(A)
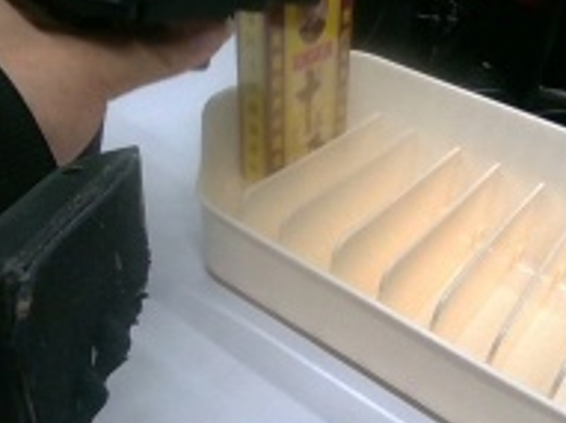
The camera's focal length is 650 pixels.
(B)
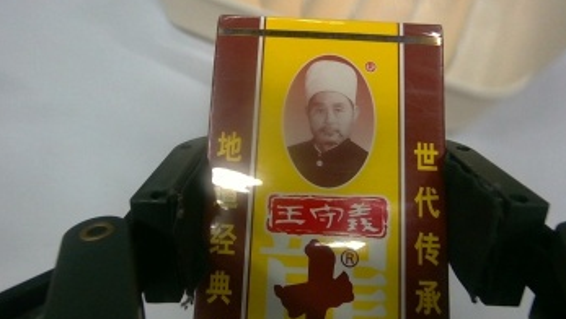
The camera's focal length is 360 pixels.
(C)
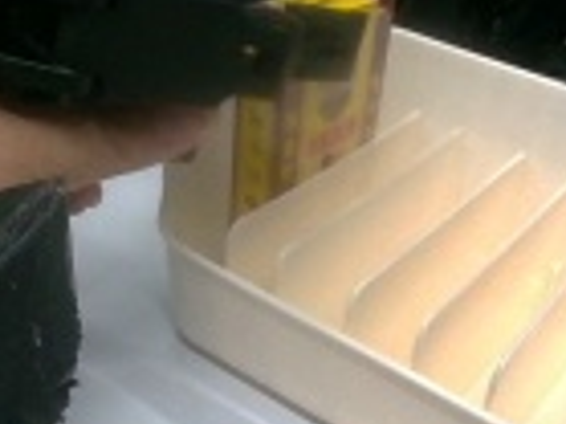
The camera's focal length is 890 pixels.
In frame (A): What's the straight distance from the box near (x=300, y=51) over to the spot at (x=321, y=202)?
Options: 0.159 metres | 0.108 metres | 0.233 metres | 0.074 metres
0.074 metres

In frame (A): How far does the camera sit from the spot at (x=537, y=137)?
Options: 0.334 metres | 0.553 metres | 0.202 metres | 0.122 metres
0.334 metres

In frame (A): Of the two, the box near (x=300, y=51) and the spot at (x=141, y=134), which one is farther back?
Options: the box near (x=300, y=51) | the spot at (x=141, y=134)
the spot at (x=141, y=134)

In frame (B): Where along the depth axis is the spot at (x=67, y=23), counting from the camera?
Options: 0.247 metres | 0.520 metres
0.247 metres

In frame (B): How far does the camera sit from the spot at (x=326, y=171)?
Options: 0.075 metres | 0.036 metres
0.075 metres

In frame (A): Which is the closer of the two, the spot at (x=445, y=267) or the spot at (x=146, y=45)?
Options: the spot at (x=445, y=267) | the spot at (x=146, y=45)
the spot at (x=146, y=45)

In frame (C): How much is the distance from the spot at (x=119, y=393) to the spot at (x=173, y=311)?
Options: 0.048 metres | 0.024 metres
0.048 metres

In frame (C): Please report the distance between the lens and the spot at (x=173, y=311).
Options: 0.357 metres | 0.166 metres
0.357 metres

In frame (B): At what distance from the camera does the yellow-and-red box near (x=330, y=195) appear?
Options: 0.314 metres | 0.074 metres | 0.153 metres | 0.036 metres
0.074 metres

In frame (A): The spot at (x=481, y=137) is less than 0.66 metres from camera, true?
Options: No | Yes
Yes

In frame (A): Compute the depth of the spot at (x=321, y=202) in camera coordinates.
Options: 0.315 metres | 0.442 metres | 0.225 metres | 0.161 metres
0.315 metres

